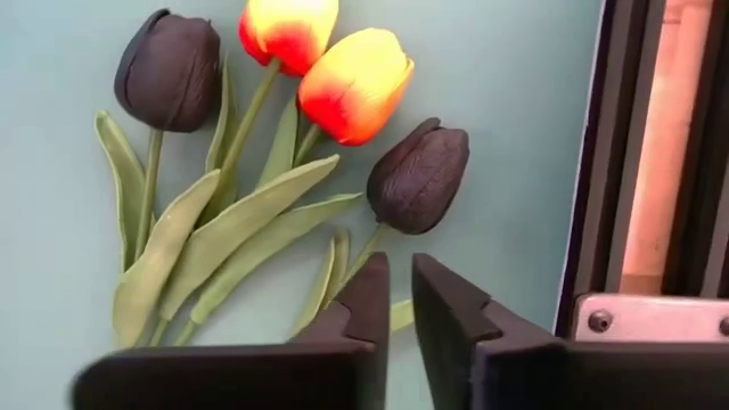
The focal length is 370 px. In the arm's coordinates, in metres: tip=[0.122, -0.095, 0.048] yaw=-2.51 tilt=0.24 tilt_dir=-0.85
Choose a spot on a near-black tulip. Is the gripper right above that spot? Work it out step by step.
Near-black tulip: pixel (416, 177)
Going straight down, the gripper lands at: (400, 236)
Error right in the picture ≈ 0.006 m
Error up in the picture ≈ 0.025 m
Picture right, in the arm's axes = (cos(yaw), sin(yaw)) = (cos(-2.51), sin(-2.51)) = (-0.807, -0.590)
Picture up, in the arm's axes = (-sin(yaw), cos(yaw)) = (0.590, -0.807)
Move = error right × picture right + error up × picture up = 0.006 × (-0.807, -0.590) + 0.025 × (0.590, -0.807) = (0.010, -0.024) m
Goal = tip + move = (0.122, -0.095) + (0.010, -0.024) = (0.132, -0.119) m
Distance to move = √(0.010² + (-0.024)²) = 0.026 m
Lined up (within 0.02 m)? 0.026 ≥ 0.02, so no
